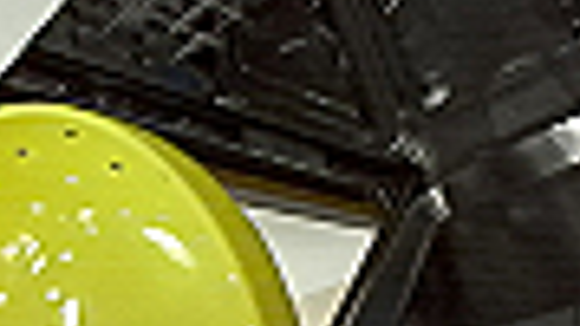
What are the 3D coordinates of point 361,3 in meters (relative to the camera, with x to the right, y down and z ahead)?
(0.105, -0.238, 0.881)

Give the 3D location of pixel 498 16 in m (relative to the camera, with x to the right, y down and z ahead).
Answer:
(0.265, -0.189, 0.779)

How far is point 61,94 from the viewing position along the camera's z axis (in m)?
0.46

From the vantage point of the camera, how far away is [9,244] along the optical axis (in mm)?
188

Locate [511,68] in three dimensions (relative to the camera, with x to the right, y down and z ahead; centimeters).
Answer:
(27.3, -11.8, 75.8)

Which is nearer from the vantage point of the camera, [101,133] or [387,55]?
[101,133]

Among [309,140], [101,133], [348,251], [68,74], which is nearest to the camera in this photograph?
[101,133]

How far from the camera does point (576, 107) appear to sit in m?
0.69

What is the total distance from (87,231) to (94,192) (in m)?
0.02

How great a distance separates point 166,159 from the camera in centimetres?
14.5

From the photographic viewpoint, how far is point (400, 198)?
0.73 metres

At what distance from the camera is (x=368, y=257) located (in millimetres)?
631

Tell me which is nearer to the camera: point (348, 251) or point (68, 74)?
point (68, 74)

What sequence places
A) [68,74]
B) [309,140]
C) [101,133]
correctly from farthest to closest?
[309,140]
[68,74]
[101,133]

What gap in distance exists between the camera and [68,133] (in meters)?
0.16

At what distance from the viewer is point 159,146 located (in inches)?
5.97

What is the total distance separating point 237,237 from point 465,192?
60.4 centimetres

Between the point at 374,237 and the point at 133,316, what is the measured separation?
506 millimetres

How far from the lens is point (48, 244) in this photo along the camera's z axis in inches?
7.36

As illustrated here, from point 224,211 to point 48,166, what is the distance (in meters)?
0.07

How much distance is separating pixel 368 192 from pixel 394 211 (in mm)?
46

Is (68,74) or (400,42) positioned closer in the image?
(68,74)

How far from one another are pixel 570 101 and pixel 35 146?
0.67 m
